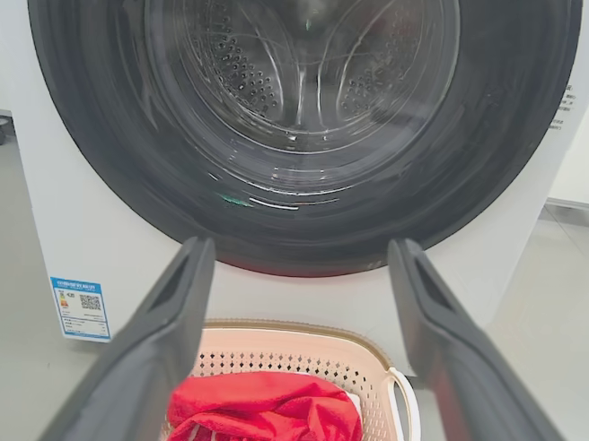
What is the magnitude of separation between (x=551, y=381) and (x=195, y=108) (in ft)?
2.227

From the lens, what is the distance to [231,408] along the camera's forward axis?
0.491 meters

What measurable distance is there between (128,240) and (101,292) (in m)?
0.098

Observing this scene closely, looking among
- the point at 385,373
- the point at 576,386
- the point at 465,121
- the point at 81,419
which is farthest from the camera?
the point at 576,386

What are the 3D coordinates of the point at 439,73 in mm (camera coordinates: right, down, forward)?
(135, -137, 399)

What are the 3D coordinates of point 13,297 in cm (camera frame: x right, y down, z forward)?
(-44.5, 12.3, 70.7)

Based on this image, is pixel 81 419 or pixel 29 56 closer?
pixel 81 419

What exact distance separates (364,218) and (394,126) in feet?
0.327

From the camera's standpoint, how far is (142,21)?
40.5cm

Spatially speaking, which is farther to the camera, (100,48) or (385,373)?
(385,373)

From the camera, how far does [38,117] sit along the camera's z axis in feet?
1.466

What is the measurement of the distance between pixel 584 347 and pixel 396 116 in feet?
2.044

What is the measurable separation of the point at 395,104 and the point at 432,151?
0.062 metres

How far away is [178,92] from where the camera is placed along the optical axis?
17.57 inches

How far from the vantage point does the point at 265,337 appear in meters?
0.528

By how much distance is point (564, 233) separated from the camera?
111.6cm

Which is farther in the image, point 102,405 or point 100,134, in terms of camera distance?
point 100,134

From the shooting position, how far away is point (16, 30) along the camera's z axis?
402mm

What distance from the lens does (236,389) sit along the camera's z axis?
49.9 cm

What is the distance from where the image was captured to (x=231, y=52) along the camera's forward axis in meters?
0.440

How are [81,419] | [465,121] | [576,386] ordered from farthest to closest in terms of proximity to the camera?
[576,386] > [465,121] > [81,419]

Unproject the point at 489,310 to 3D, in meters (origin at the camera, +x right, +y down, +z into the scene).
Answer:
(0.247, 0.115, 0.546)

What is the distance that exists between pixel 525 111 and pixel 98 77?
0.388 metres
